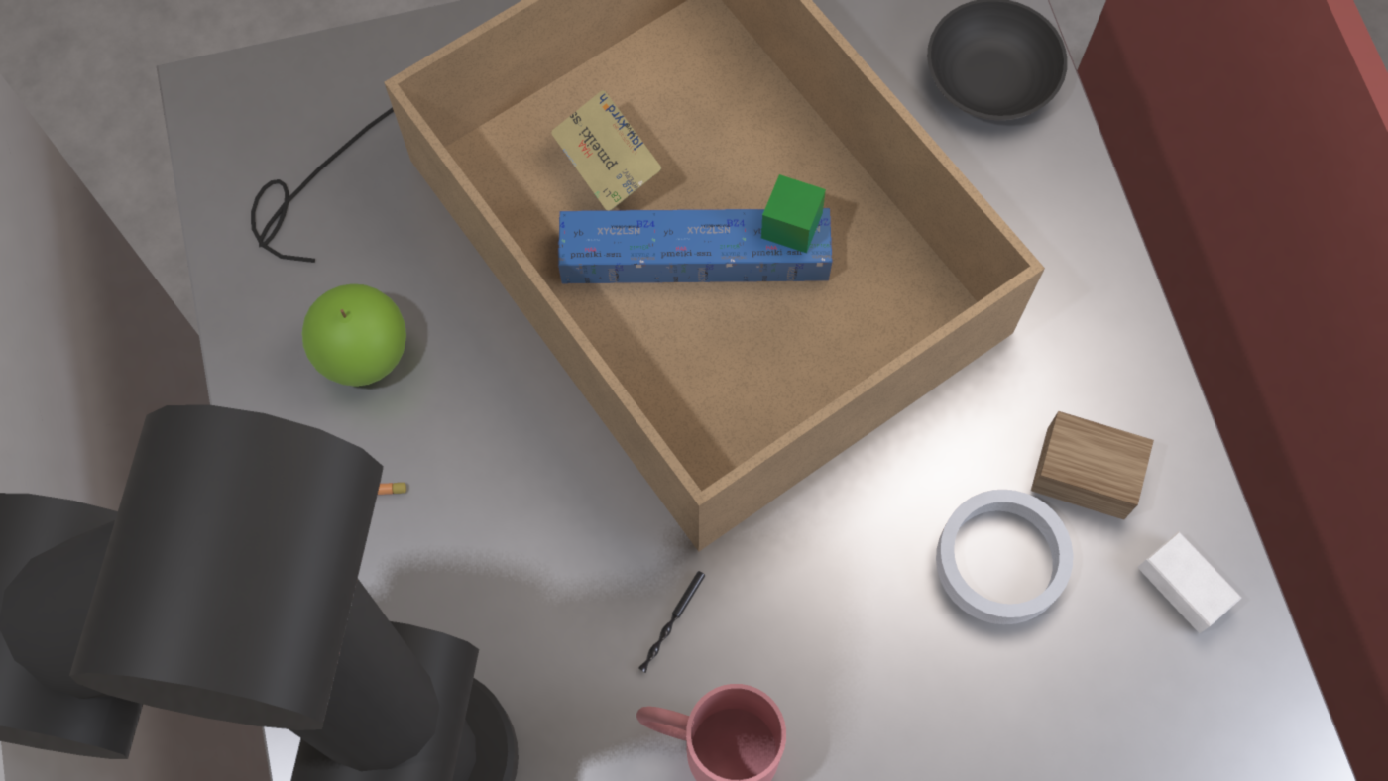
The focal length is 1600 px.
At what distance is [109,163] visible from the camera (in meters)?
2.341

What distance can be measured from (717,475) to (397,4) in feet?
4.858

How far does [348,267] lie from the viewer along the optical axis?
1257 mm

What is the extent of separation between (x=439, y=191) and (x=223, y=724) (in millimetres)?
592

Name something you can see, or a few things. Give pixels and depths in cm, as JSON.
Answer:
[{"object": "block", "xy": [1092, 465], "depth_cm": 115.8}]

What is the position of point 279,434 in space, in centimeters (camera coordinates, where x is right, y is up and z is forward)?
(-15.2, -1.6, 58.4)

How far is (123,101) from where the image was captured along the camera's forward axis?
2.377 meters

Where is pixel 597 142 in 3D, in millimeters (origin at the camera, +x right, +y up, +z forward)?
(-75, 194, 1245)

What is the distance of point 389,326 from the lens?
1.176 metres

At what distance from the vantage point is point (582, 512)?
1187 millimetres

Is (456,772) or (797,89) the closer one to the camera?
(456,772)

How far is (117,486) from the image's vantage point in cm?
134.9

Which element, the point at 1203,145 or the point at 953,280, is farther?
the point at 1203,145

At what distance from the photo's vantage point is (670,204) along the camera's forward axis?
127.3cm

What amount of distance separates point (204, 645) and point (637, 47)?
86.5 cm

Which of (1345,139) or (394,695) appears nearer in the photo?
(394,695)

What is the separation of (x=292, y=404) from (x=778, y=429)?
371 millimetres

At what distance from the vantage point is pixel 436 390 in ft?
4.006
